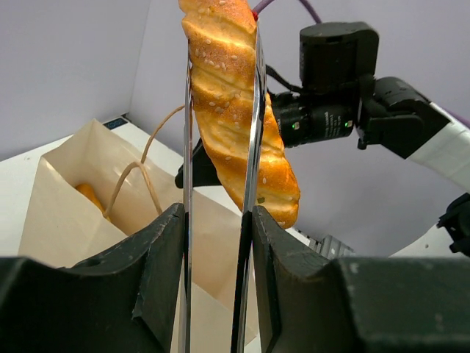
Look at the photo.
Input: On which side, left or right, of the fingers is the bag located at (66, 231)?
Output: Left
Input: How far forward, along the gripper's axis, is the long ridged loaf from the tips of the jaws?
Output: 0.091 metres
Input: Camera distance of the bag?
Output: 0.285 metres
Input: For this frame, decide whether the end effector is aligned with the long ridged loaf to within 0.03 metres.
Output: No
